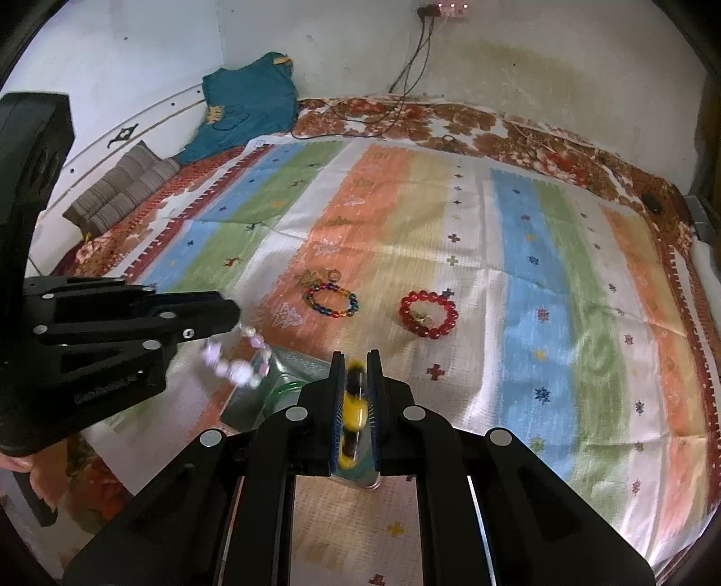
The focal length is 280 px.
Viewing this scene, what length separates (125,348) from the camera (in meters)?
0.068

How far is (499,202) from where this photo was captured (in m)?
0.491

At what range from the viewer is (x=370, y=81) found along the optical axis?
812 mm

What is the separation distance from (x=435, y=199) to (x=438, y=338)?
298 millimetres

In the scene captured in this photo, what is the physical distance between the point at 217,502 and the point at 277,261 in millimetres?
386

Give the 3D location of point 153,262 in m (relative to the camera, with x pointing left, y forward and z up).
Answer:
(0.402, 0.429, 0.064)

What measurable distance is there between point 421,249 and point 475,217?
144mm

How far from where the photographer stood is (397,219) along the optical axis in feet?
1.509

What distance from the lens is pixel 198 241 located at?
1.494 feet

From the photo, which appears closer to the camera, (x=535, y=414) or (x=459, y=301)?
(x=535, y=414)

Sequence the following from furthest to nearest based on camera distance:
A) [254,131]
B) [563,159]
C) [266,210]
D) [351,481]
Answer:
[254,131]
[563,159]
[266,210]
[351,481]

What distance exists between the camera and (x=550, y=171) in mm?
602

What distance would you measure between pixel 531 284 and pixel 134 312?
1.462 feet

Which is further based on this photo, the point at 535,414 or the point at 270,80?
the point at 270,80

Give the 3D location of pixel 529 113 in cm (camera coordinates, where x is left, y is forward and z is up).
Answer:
(-59.4, 68.0, 63.4)

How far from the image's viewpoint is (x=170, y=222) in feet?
1.683

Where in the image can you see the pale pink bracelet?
(237, 365)

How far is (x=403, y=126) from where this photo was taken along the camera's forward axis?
2.419 ft
